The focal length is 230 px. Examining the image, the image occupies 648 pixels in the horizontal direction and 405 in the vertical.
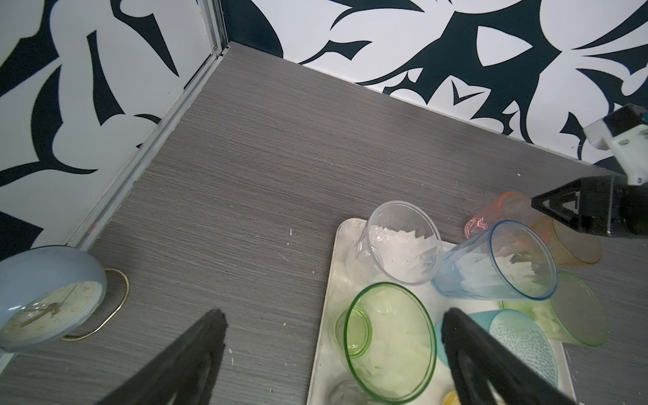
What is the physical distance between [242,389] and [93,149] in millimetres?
369

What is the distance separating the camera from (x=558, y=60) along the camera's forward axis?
432 millimetres

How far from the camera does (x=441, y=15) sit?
0.413 meters

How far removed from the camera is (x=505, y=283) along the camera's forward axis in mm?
234

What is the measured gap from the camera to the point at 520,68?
45.3cm

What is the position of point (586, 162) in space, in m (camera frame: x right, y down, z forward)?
(0.672, -0.080, 0.590)

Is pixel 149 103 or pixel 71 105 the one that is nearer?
pixel 71 105

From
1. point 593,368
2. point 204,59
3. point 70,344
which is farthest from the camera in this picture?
point 204,59

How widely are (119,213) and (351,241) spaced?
1.092ft

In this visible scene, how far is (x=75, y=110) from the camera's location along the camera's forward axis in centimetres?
29.2

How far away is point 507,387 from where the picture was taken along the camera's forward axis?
62 millimetres

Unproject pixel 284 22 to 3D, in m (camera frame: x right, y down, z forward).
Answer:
(-0.093, -0.334, 0.466)

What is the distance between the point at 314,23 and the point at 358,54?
0.108 metres

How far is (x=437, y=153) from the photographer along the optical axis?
1.614ft

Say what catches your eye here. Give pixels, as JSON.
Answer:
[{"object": "pale green glass", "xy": [389, 336]}, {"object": "blue clock", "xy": [49, 298]}]

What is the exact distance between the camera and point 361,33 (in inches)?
18.00

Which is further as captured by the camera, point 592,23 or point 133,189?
point 592,23

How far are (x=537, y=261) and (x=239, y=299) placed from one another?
36.5cm
